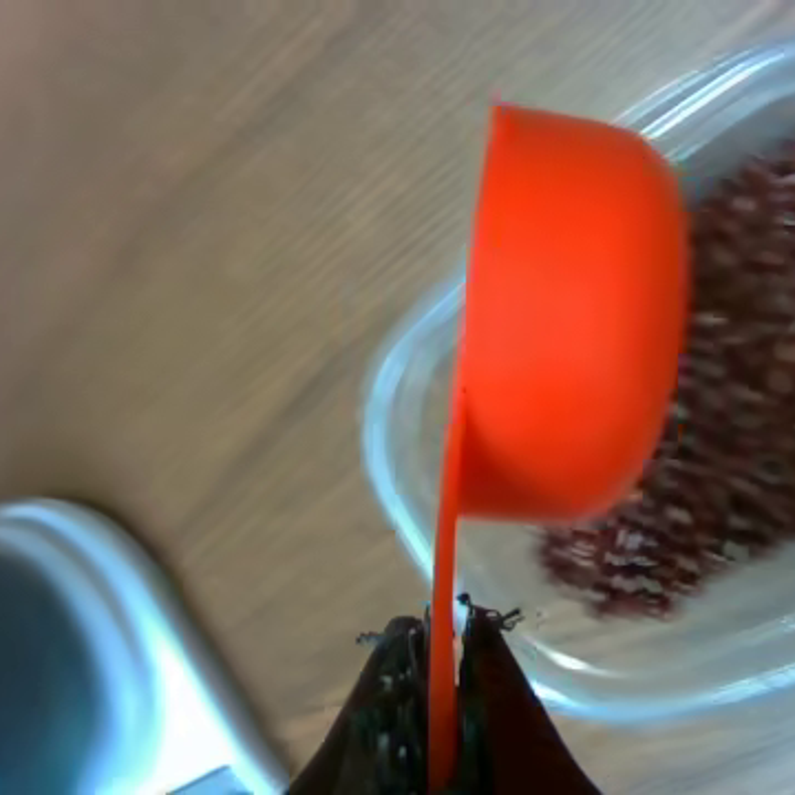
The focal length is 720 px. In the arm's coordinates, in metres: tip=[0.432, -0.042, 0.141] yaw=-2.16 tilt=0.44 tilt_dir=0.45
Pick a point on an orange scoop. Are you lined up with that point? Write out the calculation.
Orange scoop: at (577, 274)
Going straight down, the gripper lands at: (639, 414)
Offset right in the image ≈ 0.009 m, ignoring height (the point only appears left of the landing spot because of the viewpoint)
Offset up in the image ≈ 0.049 m
Image right, in the arm's axes = (cos(yaw), sin(yaw)) = (cos(-2.16), sin(-2.16)) = (-0.556, -0.831)
Image up, in the arm's axes = (-sin(yaw), cos(yaw)) = (0.831, -0.556)
Move = offset right × image right + offset up × image up = 0.009 × (-0.556, -0.831) + 0.049 × (0.831, -0.556) = (0.036, -0.035) m
Goal = tip + move = (0.432, -0.042) + (0.036, -0.035) = (0.468, -0.077) m
Length of the move = √(0.036² + (-0.035)²) = 0.050 m
Lined up (within 0.02 m)? 0.050 ≥ 0.02, so no
